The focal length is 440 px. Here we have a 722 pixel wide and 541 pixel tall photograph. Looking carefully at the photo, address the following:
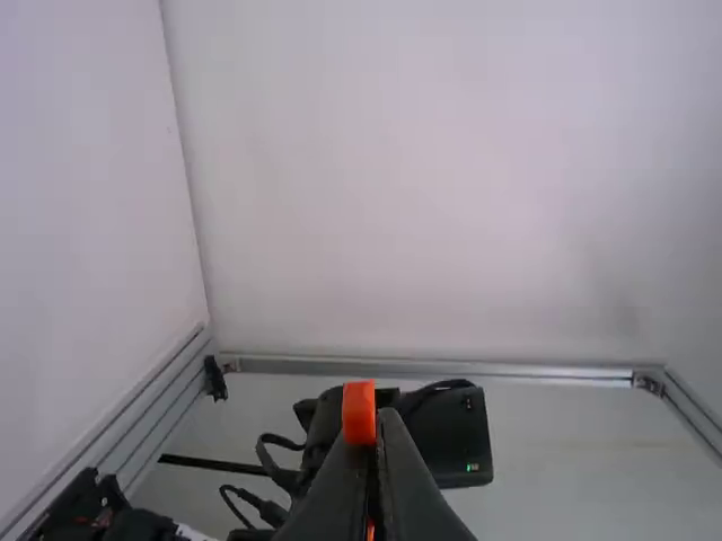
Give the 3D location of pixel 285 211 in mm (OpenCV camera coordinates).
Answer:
(-178, -133, 923)

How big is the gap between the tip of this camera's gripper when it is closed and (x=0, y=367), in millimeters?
592

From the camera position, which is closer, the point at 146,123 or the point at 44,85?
the point at 44,85

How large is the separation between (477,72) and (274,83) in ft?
1.252

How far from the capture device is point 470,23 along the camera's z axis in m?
0.770

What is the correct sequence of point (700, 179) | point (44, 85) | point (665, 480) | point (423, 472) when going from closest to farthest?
point (423, 472) < point (44, 85) < point (665, 480) < point (700, 179)

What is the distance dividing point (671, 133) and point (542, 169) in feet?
0.760

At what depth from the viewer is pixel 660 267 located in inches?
34.50

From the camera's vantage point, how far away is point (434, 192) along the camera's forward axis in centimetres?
87.7

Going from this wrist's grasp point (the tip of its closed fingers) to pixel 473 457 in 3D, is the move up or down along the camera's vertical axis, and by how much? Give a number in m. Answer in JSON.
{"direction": "down", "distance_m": 0.076}

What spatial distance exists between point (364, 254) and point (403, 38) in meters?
0.415

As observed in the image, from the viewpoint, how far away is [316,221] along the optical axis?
3.030 ft

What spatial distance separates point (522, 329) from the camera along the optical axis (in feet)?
3.139

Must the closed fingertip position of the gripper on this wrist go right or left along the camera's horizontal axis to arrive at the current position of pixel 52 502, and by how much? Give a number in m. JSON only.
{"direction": "left", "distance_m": 0.399}

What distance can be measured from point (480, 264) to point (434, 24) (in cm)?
46.0

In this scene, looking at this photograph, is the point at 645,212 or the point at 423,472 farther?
the point at 645,212

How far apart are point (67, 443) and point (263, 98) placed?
66.2 cm

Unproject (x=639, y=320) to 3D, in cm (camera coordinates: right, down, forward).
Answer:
(56.4, 9.6, 91.9)

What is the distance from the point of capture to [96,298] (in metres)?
0.651

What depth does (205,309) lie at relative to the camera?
101.1 centimetres

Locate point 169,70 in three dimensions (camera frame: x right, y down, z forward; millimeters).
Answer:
(-393, -400, 853)

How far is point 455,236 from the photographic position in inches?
35.51

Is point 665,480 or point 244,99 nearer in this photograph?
point 665,480

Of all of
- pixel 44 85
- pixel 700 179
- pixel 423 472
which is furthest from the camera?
pixel 700 179

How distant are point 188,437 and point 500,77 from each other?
37.41 inches

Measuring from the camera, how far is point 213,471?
88.6 cm

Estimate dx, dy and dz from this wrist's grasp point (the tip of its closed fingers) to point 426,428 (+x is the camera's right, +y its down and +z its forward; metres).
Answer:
(0.035, 0.062, 0.181)
